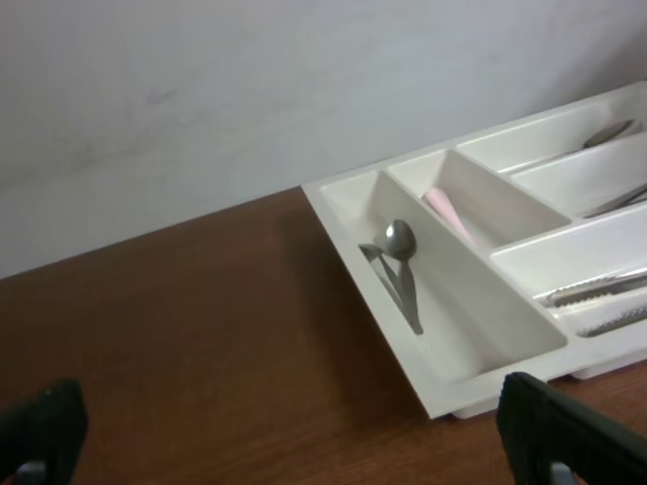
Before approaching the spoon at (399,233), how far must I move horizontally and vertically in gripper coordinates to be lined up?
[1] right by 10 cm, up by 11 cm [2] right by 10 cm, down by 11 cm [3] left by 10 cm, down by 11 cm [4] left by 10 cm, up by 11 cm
2
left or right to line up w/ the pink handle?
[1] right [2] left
1
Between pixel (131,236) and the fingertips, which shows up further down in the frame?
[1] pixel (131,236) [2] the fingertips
2
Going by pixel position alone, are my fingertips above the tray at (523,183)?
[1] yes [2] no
2
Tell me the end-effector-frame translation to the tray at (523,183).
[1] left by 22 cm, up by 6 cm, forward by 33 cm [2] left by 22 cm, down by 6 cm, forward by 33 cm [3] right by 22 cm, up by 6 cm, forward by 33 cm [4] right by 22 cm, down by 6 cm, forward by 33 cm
4
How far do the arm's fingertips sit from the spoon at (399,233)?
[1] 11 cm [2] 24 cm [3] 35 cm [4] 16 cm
3
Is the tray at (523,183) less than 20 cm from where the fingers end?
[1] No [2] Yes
1
